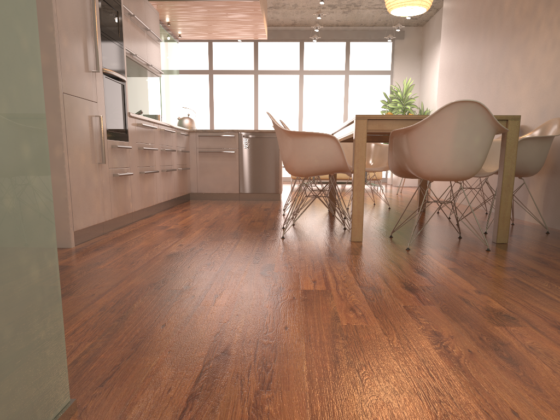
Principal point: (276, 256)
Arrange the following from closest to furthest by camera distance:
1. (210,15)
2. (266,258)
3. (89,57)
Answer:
1. (266,258)
2. (89,57)
3. (210,15)

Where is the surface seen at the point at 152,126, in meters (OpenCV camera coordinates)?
(-1.13, -1.20, 4.42)

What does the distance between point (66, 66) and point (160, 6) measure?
4645 millimetres

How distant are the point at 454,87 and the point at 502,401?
240 inches

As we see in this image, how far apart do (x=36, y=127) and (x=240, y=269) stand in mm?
1543

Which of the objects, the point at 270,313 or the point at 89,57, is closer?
the point at 270,313

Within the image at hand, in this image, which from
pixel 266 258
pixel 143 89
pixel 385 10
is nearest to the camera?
pixel 266 258

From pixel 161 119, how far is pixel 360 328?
5.64 meters

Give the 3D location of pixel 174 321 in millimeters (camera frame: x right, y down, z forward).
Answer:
(-341, 216, 1616)

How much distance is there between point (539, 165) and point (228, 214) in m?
2.70

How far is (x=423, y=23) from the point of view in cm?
1035

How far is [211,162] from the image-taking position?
624 cm

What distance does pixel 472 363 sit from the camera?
129 cm

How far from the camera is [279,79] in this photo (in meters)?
10.9

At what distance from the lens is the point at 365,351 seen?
4.49 ft

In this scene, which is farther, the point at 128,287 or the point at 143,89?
the point at 143,89

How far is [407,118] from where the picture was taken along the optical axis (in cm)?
303

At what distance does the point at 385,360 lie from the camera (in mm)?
1311

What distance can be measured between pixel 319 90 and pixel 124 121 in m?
7.88

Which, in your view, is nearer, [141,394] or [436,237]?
[141,394]

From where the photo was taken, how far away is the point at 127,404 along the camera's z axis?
3.51 ft

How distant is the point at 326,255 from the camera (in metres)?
2.75

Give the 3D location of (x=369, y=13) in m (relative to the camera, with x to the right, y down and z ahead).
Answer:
(1.88, -4.87, 9.67)
